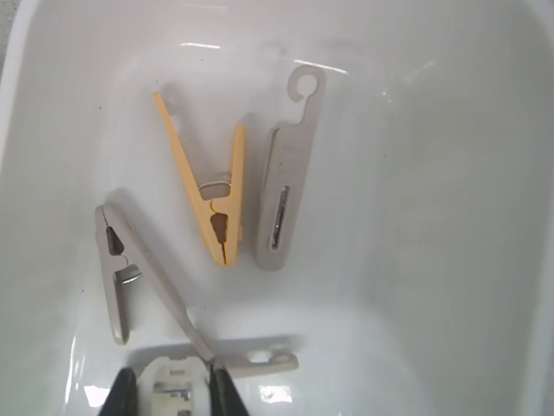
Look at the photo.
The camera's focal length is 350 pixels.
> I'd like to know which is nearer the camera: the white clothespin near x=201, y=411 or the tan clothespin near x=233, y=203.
white clothespin
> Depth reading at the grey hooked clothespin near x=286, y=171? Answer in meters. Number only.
0.147
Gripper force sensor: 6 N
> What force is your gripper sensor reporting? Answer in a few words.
6 N
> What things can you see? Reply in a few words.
Clothespins, a white bin, gripper parts
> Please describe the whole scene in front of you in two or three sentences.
I am looking down into a smooth white bin with several clothespins lying in it. One is yellowish-orange and the others are grey, including one with a hook at its end. Part of my gripper shows at the bottom edge, and the right side of the bin is empty.
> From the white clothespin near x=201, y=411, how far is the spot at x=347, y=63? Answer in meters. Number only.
0.138
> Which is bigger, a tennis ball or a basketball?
A basketball is bigger than a tennis ball.
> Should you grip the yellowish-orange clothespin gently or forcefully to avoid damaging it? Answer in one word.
Gently
